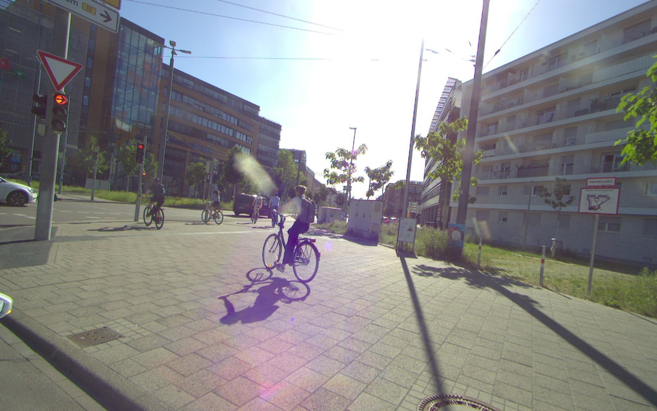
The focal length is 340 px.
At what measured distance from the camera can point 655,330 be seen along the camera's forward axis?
539cm

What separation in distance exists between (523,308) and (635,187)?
105ft

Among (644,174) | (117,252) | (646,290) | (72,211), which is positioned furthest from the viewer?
(644,174)

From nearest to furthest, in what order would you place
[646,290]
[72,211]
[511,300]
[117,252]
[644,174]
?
[511,300] → [117,252] → [646,290] → [72,211] → [644,174]

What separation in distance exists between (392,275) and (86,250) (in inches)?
258

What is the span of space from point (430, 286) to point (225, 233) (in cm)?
844

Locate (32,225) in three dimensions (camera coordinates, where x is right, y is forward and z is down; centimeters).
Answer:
(-884, 1004, 32)

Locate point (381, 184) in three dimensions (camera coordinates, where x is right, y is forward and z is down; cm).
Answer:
(484, 3189, -273)

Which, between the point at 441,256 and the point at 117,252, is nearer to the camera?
the point at 117,252

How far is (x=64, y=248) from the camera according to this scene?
7.07 meters

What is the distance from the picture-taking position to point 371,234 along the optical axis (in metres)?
16.5

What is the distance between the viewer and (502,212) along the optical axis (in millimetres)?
41719

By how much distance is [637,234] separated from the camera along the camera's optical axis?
28331 millimetres

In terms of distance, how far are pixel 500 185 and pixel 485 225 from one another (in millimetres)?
5293

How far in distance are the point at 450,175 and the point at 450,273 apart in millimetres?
8876

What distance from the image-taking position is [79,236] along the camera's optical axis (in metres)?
8.87

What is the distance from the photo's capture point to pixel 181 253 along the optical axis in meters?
7.62

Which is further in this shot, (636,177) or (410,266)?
(636,177)

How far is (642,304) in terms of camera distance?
691 cm

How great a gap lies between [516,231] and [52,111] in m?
68.2

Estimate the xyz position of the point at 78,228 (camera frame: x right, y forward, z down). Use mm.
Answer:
(-7677, 10324, 403)

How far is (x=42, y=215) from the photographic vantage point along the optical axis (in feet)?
41.1

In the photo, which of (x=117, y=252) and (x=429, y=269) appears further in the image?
(x=429, y=269)
